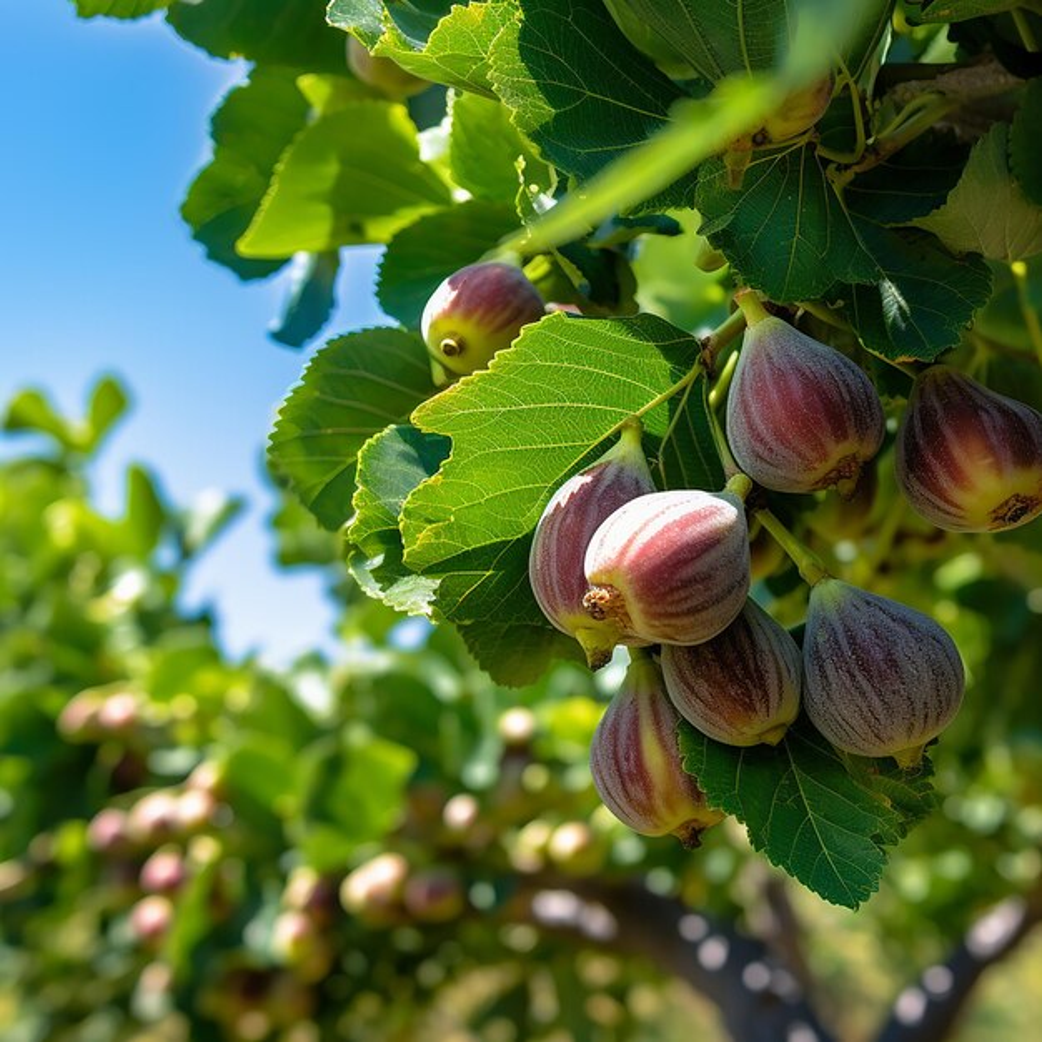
**Work out how far the green leaf at (x=531, y=451) is from the point at (x=919, y=633).**
116 mm

**please estimate depth for the green leaf at (x=531, y=451)**
489 mm

**Measure the straight-line distance from the fig stem at (x=794, y=550) to the large fig leaf at (x=813, y=808).**
73 mm

**Give the depth of the fig stem at (x=794, y=550) relative to the camera.**
494 mm

